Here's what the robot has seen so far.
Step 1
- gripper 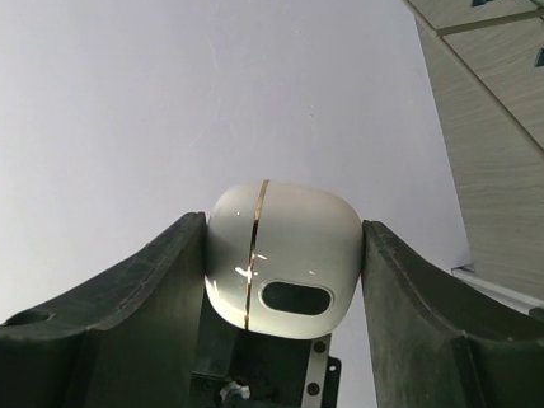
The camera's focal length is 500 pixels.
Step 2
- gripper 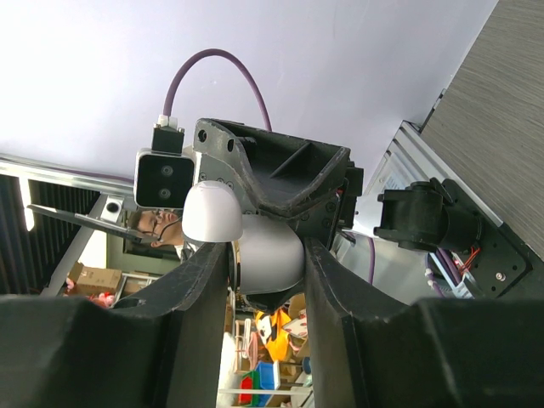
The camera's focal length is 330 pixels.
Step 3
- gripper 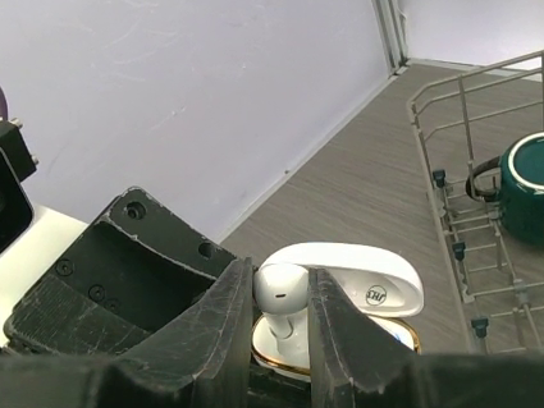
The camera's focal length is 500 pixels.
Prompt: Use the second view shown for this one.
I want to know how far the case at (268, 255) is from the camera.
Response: Roughly 0.125 m

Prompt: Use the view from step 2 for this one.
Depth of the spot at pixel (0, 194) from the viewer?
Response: Roughly 2.721 m

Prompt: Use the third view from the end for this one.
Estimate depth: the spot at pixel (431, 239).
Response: Roughly 0.785 m

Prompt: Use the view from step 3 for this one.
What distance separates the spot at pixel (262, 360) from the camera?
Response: Roughly 0.160 m

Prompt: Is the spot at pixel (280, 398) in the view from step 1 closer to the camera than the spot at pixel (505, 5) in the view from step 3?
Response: Yes

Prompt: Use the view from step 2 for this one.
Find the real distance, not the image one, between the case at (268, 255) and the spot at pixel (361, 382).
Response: Roughly 0.069 m

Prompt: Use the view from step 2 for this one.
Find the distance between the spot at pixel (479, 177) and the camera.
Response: Roughly 0.489 m

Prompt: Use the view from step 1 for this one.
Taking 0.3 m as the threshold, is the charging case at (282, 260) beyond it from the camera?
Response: No

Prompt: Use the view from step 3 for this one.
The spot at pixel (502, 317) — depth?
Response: Roughly 0.475 m

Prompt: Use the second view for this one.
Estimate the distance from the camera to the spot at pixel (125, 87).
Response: Roughly 0.630 m

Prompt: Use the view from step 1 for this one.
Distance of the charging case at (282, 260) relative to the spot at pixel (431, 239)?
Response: Roughly 0.699 m

